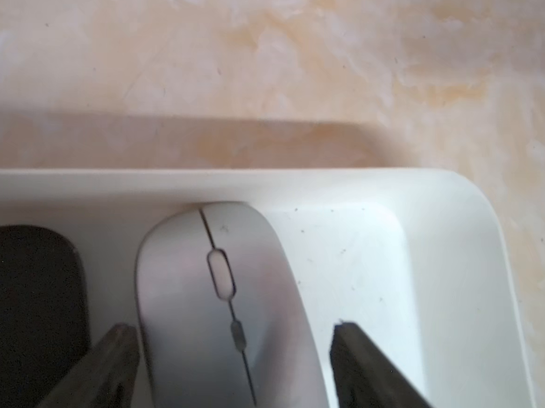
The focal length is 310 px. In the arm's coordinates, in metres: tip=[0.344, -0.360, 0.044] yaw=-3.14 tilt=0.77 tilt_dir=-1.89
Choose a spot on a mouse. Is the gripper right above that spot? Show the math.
Mouse: at (237, 384)
Going straight down, the gripper lands at: (222, 335)
Error right in the image ≈ 0.005 m
Error up in the image ≈ -0.013 m
Image right, in the arm's axes = (cos(yaw), sin(yaw)) = (cos(-3.14), sin(-3.14)) = (-1.000, -0.002)
Image up, in the arm's axes = (-sin(yaw), cos(yaw)) = (0.002, -1.000)
Move = error right × image right + error up × image up = 0.005 × (-1.000, -0.002) + (-0.013) × (0.002, -1.000) = (-0.005, 0.013) m
New position = tip + move = (0.344, -0.360) + (-0.005, 0.013) = (0.339, -0.347) m
Distance to move = √((-0.005)² + 0.013²) = 0.014 m
Lined up (within 0.02 m)? 0.014 < 0.02, so yes
